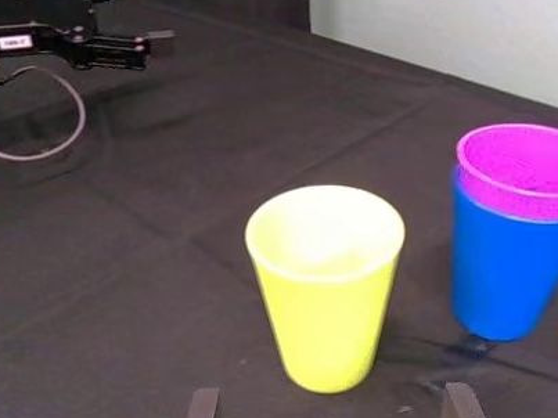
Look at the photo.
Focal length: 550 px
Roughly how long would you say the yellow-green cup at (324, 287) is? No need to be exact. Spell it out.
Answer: Ten centimetres.
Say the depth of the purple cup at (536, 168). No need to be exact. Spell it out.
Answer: Twenty-seven centimetres.
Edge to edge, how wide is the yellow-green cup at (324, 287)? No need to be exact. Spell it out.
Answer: Six centimetres.
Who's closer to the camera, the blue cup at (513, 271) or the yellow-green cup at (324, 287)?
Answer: The yellow-green cup.
